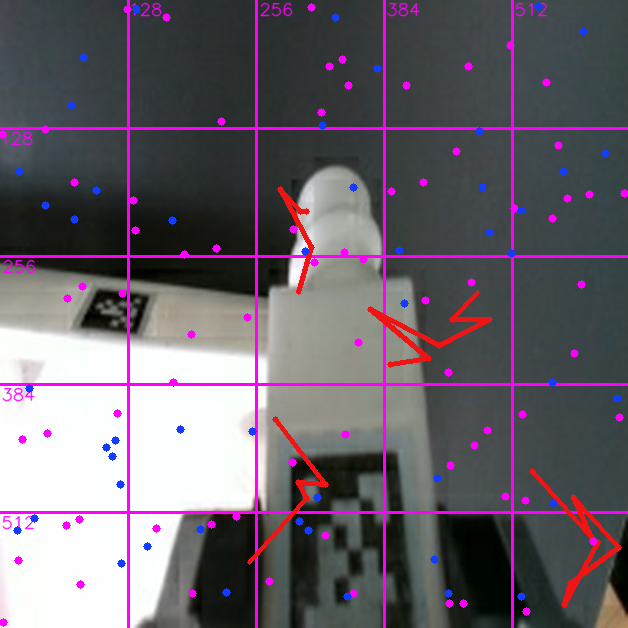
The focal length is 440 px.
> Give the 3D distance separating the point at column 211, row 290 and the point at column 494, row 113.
12.5 centimeters
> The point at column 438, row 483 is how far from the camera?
22.2 centimeters
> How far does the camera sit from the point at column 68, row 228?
17.4 centimeters
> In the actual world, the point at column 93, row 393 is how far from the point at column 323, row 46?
12.5 centimeters
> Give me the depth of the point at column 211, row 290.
18.7 centimeters
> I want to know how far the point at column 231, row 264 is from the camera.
18.5 centimeters
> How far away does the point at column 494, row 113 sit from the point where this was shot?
18.3 centimeters
